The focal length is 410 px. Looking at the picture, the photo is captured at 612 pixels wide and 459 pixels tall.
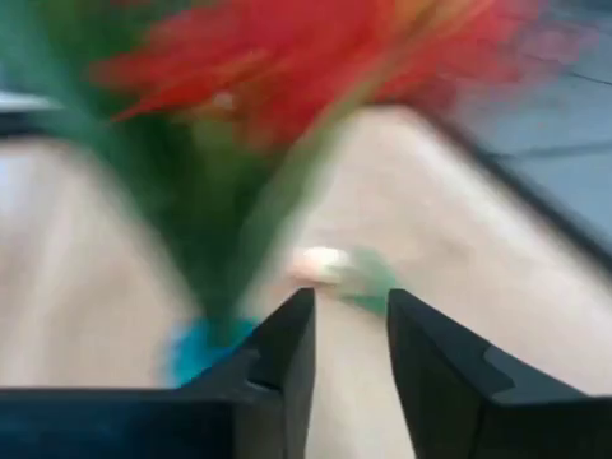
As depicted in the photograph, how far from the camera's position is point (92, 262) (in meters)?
0.409

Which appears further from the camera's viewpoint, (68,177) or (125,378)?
(68,177)

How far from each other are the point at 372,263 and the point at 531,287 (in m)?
0.148

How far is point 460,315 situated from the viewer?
13.90 inches

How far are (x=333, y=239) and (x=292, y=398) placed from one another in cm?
37.6

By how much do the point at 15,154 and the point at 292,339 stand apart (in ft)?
2.196

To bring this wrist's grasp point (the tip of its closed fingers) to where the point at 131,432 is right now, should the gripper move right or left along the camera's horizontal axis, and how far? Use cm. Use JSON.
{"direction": "left", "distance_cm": 2.8}

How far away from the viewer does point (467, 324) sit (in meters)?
0.345

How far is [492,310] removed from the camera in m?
0.357

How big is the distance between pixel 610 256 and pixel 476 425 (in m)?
0.455

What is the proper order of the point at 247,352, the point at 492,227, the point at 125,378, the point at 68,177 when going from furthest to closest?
the point at 68,177 > the point at 492,227 > the point at 125,378 > the point at 247,352

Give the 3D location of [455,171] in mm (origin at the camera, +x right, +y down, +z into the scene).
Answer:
(203, -78, 553)

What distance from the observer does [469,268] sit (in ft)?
1.313

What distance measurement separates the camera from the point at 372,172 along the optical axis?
55.0cm

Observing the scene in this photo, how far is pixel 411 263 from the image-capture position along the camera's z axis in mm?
407

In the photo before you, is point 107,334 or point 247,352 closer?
point 247,352

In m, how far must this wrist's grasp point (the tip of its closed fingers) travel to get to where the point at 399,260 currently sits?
0.311

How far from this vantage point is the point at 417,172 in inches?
21.65

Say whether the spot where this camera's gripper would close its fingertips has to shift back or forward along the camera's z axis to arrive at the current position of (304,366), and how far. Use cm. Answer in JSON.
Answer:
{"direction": "back", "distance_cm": 3.4}

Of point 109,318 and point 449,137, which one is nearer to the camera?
point 109,318

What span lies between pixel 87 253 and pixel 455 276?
0.366m

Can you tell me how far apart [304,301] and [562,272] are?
1.285 ft

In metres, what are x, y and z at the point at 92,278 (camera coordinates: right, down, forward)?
(-0.200, 0.046, 0.391)

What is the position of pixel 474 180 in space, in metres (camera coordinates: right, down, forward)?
(0.221, -0.064, 0.535)

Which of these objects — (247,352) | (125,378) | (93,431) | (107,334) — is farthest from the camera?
(107,334)

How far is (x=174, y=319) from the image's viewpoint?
13.82 inches

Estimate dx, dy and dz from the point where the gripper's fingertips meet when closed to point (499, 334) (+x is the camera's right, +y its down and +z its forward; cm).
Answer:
(14.7, 6.8, 22.8)
